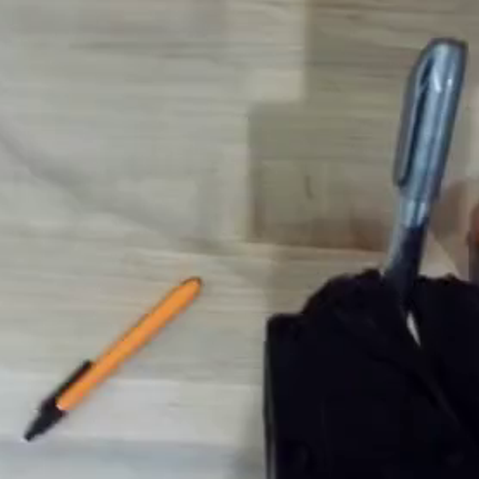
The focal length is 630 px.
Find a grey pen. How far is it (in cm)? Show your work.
Location: (436, 81)
Endpoints: (395, 165), (443, 174)
Span in pixels = √((443 - 395)² + (174 - 165)²) = 49 px
Physical span ≈ 1.4 cm
Depth = focal length × physical span / span in pixels = 630 × 1.4 / 49 = 18.0 cm
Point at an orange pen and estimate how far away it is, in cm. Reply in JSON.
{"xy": [92, 373], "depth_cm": 35.6}
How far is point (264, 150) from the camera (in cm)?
31.5
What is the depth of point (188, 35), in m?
0.292
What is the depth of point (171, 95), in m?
0.303
